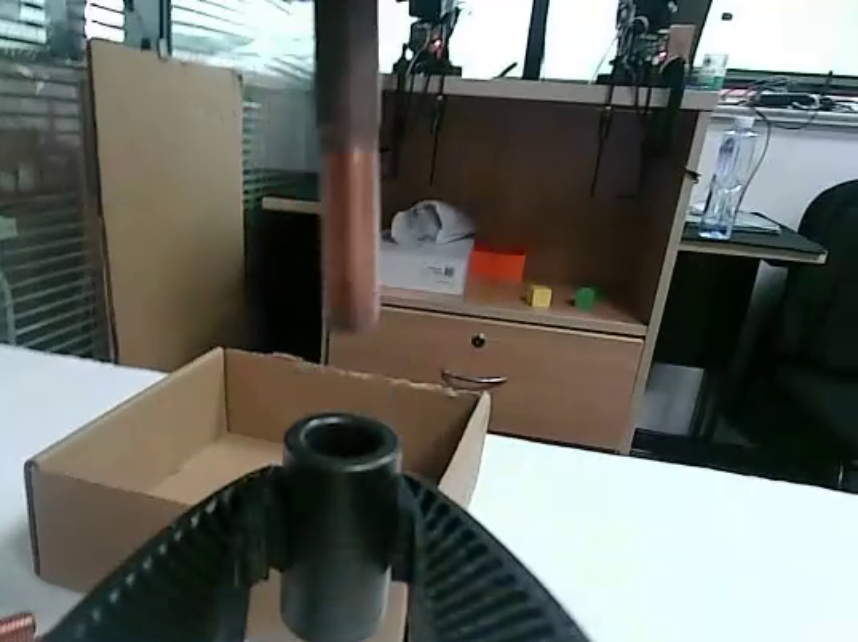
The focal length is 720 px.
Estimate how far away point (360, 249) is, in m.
0.11
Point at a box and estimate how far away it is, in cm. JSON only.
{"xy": [109, 500], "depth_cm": 26.0}
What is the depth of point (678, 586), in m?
0.32
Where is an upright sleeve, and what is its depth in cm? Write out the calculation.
Location: (339, 551)
Edges: (287, 528), (397, 531)
Apparent span = √((397 - 287)² + (531 - 528)²) = 110 px
True span ≈ 1.9 cm
Depth = focal length × true span / apparent span = 720 × 1.9 / 110 = 12.4 cm
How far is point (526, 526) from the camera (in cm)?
35.9
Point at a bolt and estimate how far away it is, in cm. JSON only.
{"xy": [350, 160], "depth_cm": 11.1}
